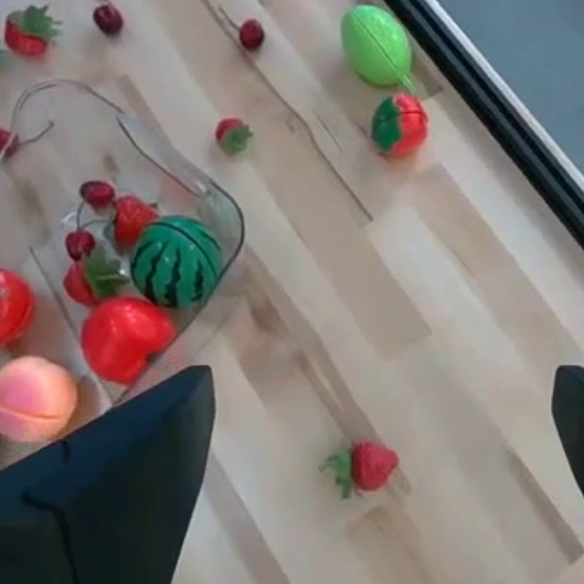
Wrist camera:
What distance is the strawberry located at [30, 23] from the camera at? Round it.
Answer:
Around 44 cm.
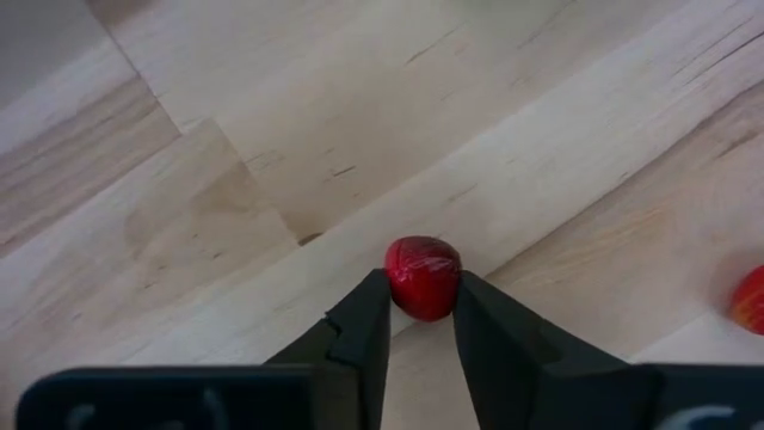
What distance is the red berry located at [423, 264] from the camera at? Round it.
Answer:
Around 10 cm.
